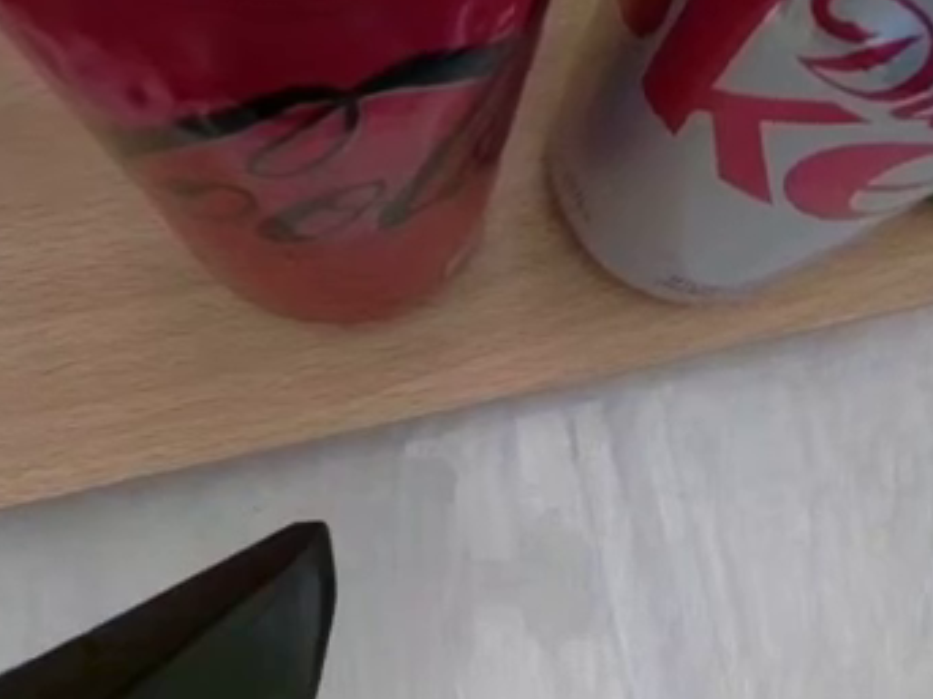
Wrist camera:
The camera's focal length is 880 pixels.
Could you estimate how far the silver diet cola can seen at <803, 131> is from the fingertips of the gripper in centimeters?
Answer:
Estimated at 6.1cm.
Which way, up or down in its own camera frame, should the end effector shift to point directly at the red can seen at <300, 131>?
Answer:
It's up.
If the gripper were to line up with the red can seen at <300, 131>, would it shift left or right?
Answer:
Hmm, left.
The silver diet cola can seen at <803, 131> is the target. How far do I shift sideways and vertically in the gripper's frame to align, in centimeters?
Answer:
You'd move 2.1cm right and 5.2cm up.
